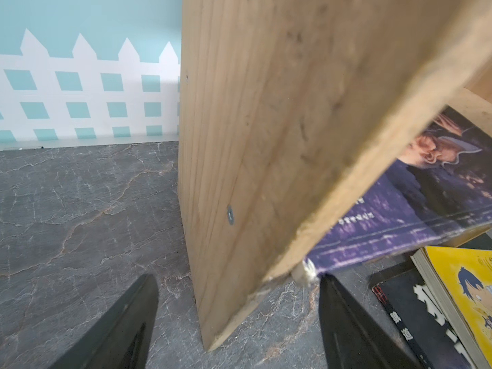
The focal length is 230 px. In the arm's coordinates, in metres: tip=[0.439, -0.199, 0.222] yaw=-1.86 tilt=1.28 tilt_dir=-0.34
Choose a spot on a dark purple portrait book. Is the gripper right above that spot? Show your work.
Dark purple portrait book: at (454, 185)
Where the gripper would land: (194, 365)
Gap right in the picture ≈ 0.134 m
Gap up in the picture ≈ 0.058 m
Picture right, in the arm's axes = (cos(yaw), sin(yaw)) = (cos(-1.86), sin(-1.86)) = (-0.285, -0.958)
Picture up, in the arm's axes = (-sin(yaw), cos(yaw)) = (0.958, -0.285)
Move = gap right · picture right + gap up · picture up = 0.134 · (-0.285, -0.958) + 0.058 · (0.958, -0.285) = (0.017, -0.145) m
New position = tip + move = (0.439, -0.199) + (0.017, -0.145) = (0.456, -0.344) m
Length of the move = √(0.017² + (-0.145)²) = 0.146 m
Lined up (within 0.02 m)? 0.146 ≥ 0.02, so no
